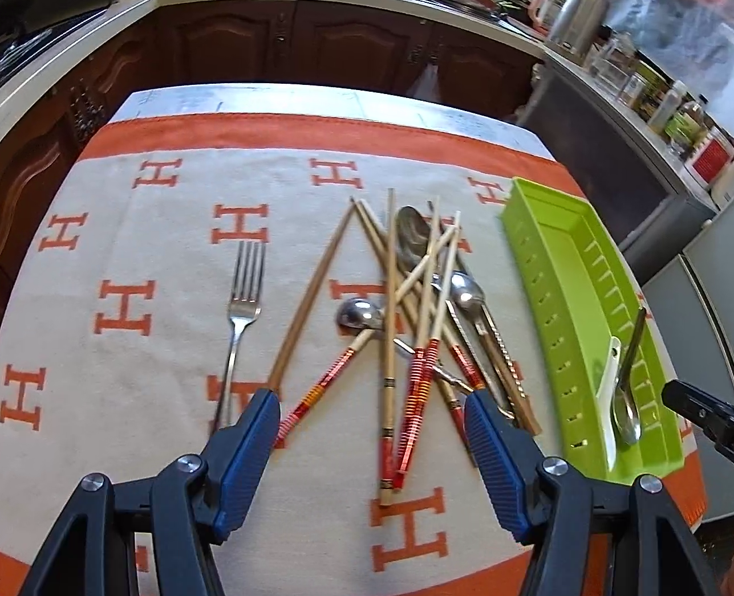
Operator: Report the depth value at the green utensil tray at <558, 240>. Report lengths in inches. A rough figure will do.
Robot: It's roughly 14 in from the lens.
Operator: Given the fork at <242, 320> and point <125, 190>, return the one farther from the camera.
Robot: Point <125, 190>, by depth.
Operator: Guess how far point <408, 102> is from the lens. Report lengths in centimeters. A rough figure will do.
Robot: Somewhere near 47 cm.
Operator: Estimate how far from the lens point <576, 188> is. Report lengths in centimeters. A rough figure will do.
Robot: I'd say 45 cm.
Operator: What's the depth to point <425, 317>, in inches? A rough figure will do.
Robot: 9 in, roughly.
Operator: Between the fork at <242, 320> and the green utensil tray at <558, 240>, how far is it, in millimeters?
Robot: Roughly 336 mm in a straight line.
